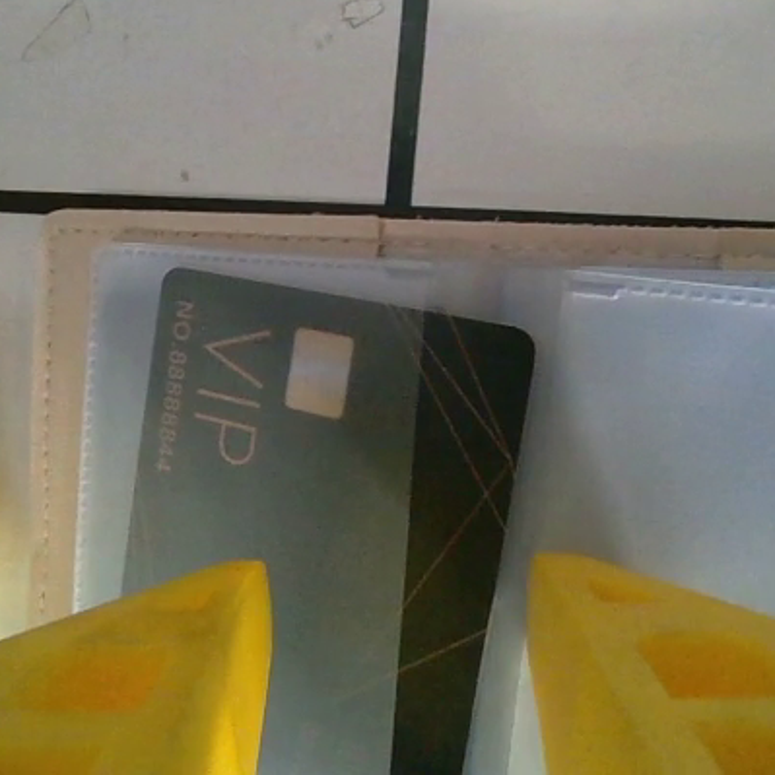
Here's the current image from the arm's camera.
Looking down the gripper's axis, the fingertips are behind the card holder at pixel x=63, y=426 by 4 cm.
Relative to the jaws, the side-to-side position of the card holder at pixel x=63, y=426 is 6 cm left.
